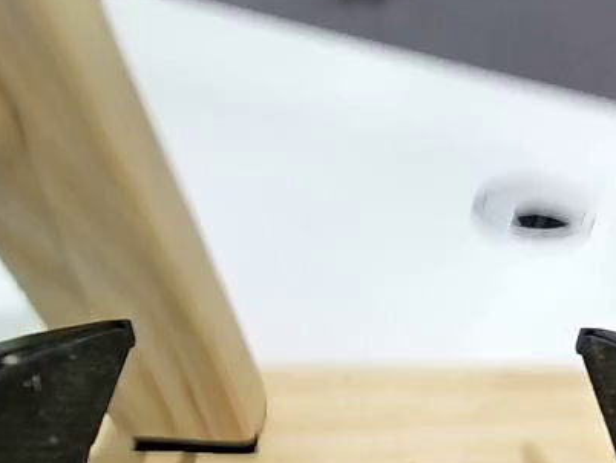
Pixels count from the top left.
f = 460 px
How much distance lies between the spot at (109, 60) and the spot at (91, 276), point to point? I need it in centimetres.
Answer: 4.7 centimetres
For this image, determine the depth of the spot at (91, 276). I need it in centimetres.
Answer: 11.3 centimetres
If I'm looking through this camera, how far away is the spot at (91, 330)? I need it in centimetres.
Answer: 8.9 centimetres
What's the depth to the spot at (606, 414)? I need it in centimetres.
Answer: 8.0 centimetres
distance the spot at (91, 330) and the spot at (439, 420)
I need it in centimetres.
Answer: 10.0 centimetres
